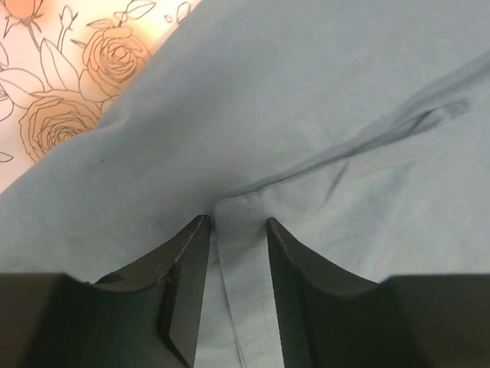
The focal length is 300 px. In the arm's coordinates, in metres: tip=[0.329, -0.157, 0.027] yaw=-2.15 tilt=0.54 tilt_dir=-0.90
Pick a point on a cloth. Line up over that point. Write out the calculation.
Cloth: at (262, 114)
Spot straight below the gripper: (234, 218)
Offset right in the picture ≈ 0.013 m
Offset up in the picture ≈ 0.053 m
Picture right, in the arm's axes = (cos(yaw), sin(yaw)) = (cos(-2.15), sin(-2.15)) = (-0.547, -0.837)
Picture up, in the arm's axes = (-sin(yaw), cos(yaw)) = (0.837, -0.547)
Move = offset right × picture right + offset up × picture up = 0.013 × (-0.547, -0.837) + 0.053 × (0.837, -0.547) = (0.037, -0.040) m
Target = tip + move = (0.329, -0.157) + (0.037, -0.040) = (0.366, -0.197) m
Length of the move = √(0.037² + (-0.040)²) = 0.054 m
Lined up before the move (within 0.02 m)? 0.054 ≥ 0.02, so no
